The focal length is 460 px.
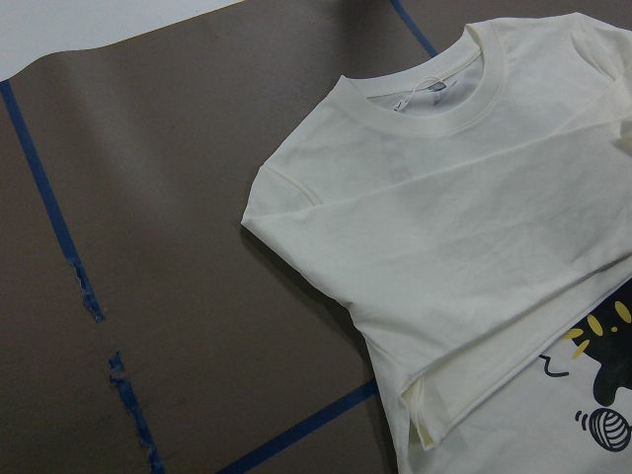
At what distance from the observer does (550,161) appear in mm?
443

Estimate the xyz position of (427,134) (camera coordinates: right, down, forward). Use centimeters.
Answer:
(10.7, -10.1, 44.4)

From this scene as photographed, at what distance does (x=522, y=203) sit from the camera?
42.2 cm

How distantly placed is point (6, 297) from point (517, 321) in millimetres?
406

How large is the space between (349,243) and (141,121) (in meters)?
0.221

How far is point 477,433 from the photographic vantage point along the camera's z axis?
0.344 meters

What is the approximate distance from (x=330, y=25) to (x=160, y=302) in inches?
13.16

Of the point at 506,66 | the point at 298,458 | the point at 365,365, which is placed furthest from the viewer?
the point at 506,66

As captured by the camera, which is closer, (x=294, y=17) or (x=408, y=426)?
(x=408, y=426)

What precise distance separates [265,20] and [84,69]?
7.34 inches

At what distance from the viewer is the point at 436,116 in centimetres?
45.4

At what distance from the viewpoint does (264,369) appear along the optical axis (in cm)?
34.9

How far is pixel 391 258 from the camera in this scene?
39.1cm

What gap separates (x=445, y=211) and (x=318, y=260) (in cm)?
12.5

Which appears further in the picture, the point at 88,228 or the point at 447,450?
the point at 88,228

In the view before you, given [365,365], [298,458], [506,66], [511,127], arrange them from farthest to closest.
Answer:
1. [506,66]
2. [511,127]
3. [365,365]
4. [298,458]

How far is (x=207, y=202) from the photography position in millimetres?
398

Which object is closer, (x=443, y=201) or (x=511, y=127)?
(x=443, y=201)

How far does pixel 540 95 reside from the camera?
0.476m

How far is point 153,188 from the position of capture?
39.8 cm

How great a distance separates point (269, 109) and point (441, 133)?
0.169m

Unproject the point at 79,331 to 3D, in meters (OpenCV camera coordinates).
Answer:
(-0.180, 0.070, 0.348)

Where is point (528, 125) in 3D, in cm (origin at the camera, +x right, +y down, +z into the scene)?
(21.2, -11.4, 45.9)
